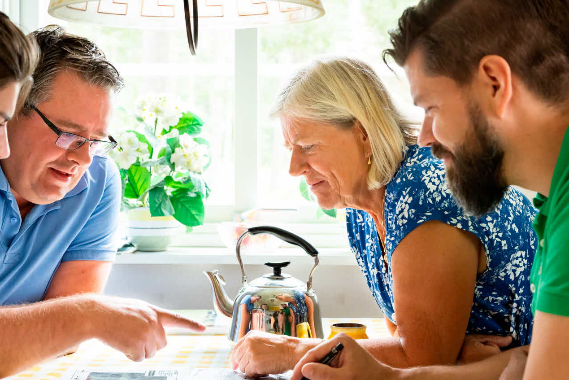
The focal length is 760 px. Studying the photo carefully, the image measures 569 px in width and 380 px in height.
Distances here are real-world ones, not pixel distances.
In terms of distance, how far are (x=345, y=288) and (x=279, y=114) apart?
946mm

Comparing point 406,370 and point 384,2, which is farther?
point 384,2

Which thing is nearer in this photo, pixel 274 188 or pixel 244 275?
pixel 244 275

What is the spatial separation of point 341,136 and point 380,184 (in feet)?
0.50

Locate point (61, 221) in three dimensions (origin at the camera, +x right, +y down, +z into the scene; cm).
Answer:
(-57, 8, 188)

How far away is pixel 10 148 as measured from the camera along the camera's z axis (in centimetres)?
179

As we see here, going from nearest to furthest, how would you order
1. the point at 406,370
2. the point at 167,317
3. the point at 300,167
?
the point at 406,370
the point at 167,317
the point at 300,167

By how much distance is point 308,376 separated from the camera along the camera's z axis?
4.20 feet

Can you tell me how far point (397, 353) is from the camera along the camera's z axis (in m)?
1.50

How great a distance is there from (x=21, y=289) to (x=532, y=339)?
4.37 ft

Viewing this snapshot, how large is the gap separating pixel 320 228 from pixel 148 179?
2.23ft

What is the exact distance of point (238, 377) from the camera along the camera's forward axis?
1481mm

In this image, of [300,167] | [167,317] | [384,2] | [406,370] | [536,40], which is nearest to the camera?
[536,40]

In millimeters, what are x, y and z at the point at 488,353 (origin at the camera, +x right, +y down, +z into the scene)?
(403, 325, 1519)

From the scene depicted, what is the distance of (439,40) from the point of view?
1125mm

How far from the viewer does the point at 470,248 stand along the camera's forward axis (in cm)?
150

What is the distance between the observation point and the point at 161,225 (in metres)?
2.57

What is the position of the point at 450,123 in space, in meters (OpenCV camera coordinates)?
(0.25, -0.10, 1.15)

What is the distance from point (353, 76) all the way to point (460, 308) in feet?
1.96

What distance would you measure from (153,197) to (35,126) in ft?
2.46

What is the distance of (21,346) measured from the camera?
142cm

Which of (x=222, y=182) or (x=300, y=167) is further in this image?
(x=222, y=182)

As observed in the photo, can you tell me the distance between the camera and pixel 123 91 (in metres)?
2.80
